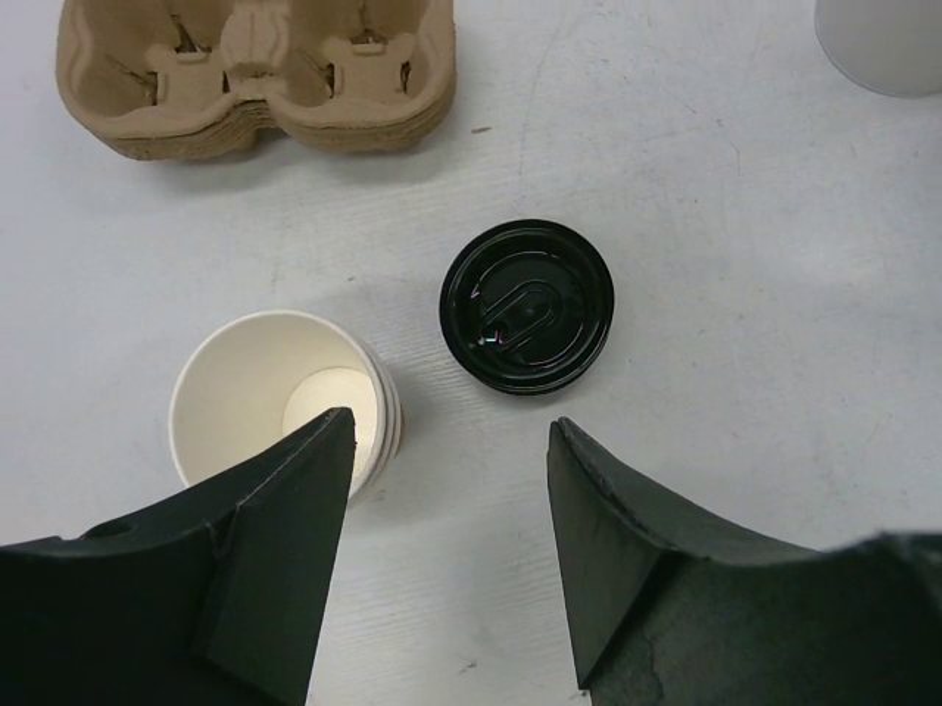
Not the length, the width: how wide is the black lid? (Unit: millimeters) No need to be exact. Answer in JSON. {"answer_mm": 87}
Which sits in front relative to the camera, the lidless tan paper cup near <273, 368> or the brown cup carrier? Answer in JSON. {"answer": "lidless tan paper cup"}
